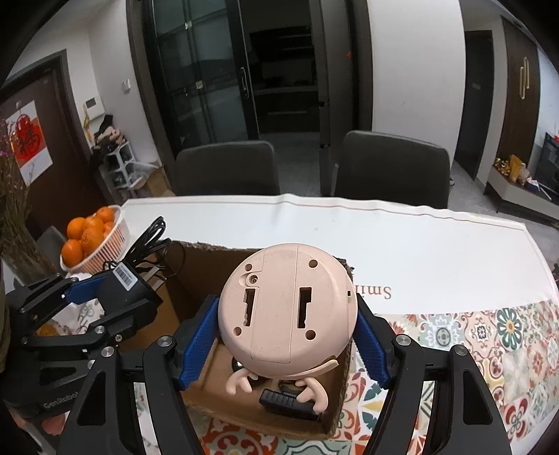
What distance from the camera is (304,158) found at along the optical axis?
7.532 feet

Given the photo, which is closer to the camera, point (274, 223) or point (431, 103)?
point (274, 223)

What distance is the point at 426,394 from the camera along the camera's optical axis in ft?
0.605

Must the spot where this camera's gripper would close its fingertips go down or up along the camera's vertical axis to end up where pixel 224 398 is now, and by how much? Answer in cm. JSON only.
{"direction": "down", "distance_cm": 16.6}

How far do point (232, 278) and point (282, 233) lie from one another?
33.9 centimetres

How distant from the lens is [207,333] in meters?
0.088

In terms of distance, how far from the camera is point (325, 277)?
0.301ft

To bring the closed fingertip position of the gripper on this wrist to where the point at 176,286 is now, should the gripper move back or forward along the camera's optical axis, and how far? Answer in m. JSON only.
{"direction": "forward", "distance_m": 0.149}

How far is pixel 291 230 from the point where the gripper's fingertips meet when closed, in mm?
319

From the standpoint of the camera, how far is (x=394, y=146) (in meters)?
0.546

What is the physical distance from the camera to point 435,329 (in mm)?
249

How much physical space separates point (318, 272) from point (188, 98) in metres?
1.649

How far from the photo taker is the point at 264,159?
0.558m

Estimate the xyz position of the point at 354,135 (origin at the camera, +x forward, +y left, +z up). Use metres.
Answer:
(0.576, -0.218, 0.323)

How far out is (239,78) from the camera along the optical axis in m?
1.037

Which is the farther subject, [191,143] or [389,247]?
[191,143]

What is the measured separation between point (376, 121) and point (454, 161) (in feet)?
7.716

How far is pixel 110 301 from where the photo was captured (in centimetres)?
11.6

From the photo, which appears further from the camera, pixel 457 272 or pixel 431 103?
pixel 431 103

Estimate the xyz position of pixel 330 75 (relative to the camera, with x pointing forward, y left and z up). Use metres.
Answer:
(1.039, -0.302, 1.047)

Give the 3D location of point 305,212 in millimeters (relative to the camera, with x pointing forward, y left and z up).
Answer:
(477, -51, 63)

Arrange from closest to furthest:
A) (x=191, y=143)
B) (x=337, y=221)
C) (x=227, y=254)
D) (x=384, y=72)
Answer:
(x=227, y=254)
(x=337, y=221)
(x=384, y=72)
(x=191, y=143)

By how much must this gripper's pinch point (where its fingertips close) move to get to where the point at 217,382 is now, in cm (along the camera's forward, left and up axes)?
(10.5, 8.8, -15.2)

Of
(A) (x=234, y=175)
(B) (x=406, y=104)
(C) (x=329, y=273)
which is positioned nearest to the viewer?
(C) (x=329, y=273)

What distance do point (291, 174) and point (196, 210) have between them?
5.453ft

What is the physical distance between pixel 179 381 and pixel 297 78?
3.470 meters

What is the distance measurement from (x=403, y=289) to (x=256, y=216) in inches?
13.49
